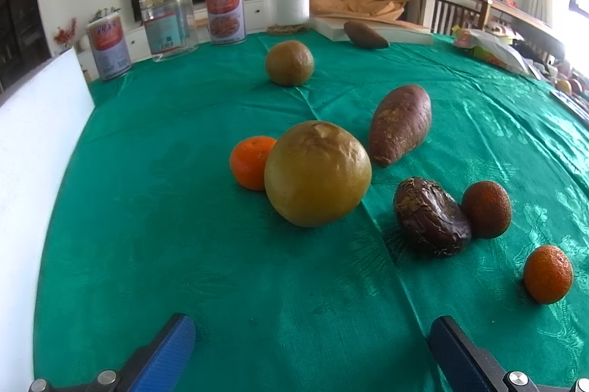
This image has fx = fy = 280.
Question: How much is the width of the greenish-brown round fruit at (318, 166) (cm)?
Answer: Around 4.9 cm.

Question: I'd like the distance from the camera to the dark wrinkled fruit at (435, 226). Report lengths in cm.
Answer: Around 11.8 cm.

